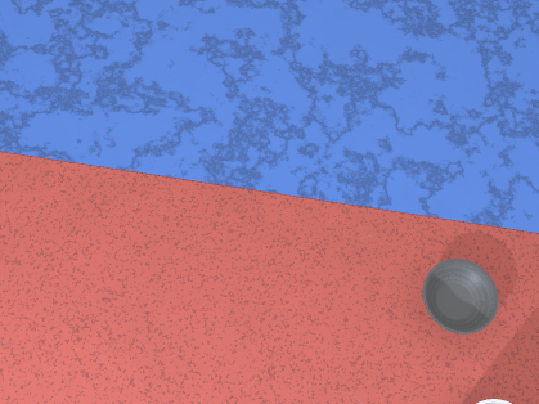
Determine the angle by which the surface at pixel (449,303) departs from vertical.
90 degrees
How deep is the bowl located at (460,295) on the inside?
23 millimeters
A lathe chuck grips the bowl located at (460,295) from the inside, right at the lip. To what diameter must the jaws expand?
80 millimeters
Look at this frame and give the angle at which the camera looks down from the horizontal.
67 degrees
